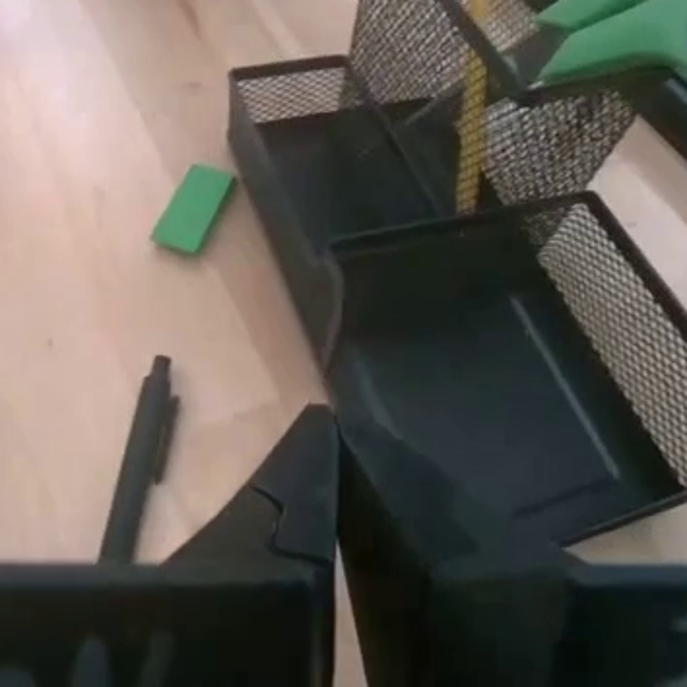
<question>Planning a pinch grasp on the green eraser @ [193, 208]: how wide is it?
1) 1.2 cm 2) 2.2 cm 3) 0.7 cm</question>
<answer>2</answer>
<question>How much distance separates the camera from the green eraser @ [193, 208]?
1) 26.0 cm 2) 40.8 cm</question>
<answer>1</answer>
